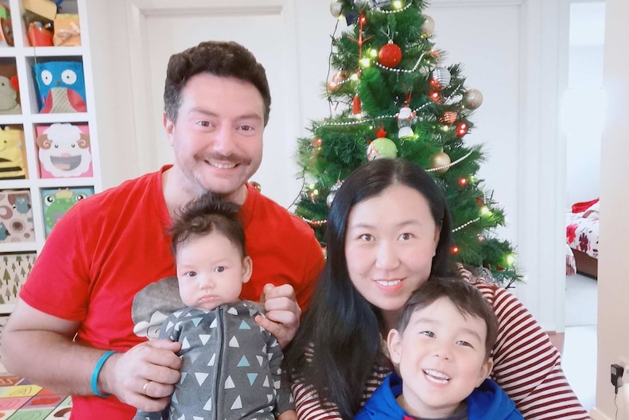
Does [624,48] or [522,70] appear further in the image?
[522,70]

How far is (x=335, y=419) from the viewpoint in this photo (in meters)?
1.12

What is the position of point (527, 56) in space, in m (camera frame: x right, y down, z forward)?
(1.48, -1.07, 3.30)

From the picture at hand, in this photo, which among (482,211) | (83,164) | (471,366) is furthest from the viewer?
(83,164)

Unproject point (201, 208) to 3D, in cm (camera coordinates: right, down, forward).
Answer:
(-30, -1, 125)

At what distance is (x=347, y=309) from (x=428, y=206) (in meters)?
0.33

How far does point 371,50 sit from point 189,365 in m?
1.35

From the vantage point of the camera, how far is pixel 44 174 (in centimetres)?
305

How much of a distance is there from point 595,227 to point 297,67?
3773 mm

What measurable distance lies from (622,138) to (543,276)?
63.9 inches

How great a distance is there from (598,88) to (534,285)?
4.79 meters

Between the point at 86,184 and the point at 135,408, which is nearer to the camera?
the point at 135,408

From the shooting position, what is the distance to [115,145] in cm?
323

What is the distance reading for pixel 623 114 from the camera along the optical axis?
6.99 feet

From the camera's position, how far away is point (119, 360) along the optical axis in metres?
1.16

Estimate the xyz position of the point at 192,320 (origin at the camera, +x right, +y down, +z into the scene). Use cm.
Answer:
(-30, 27, 116)

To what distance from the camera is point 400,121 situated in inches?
71.7

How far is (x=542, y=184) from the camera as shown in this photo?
11.2ft

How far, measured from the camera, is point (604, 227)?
2.27 meters

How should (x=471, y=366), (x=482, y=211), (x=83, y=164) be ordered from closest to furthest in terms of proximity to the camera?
(x=471, y=366)
(x=482, y=211)
(x=83, y=164)

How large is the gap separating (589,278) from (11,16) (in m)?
5.79

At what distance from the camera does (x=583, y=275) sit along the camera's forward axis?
17.7ft

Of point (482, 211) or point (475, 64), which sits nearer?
point (482, 211)
